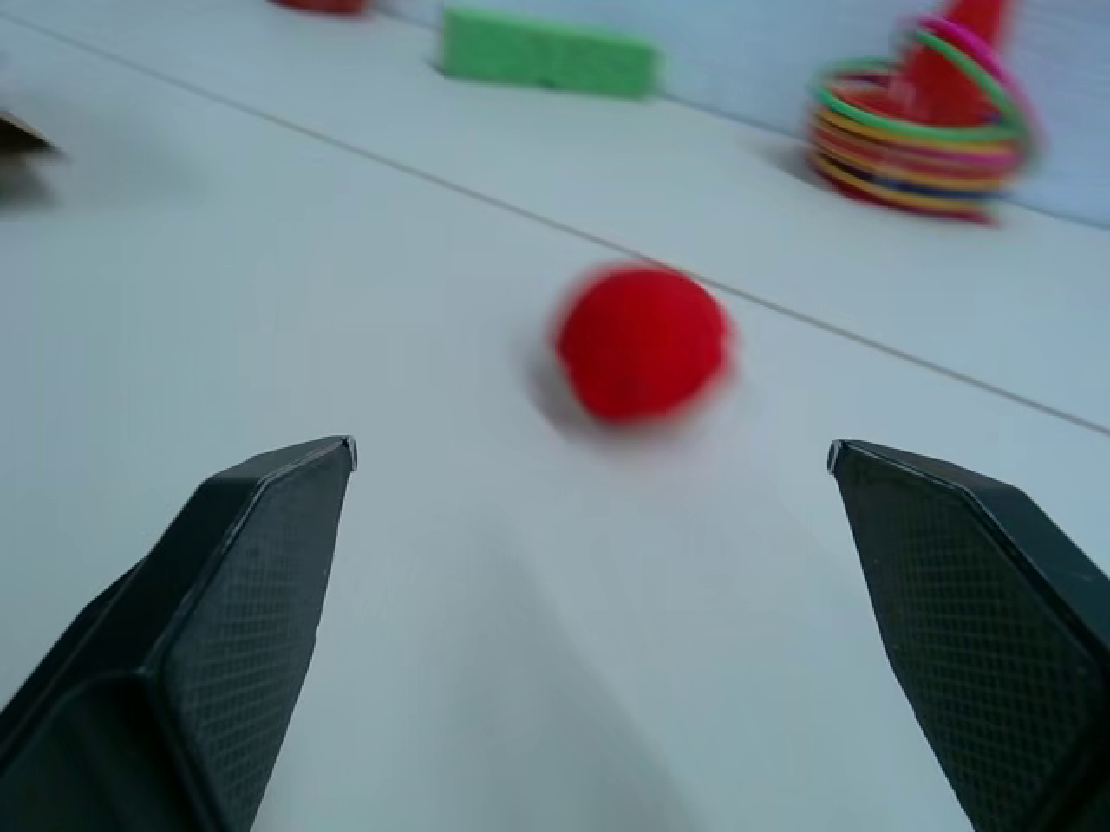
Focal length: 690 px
What does the red toy seen at (642, 338) measure across (millimeters)? Number only.
Answer: 51
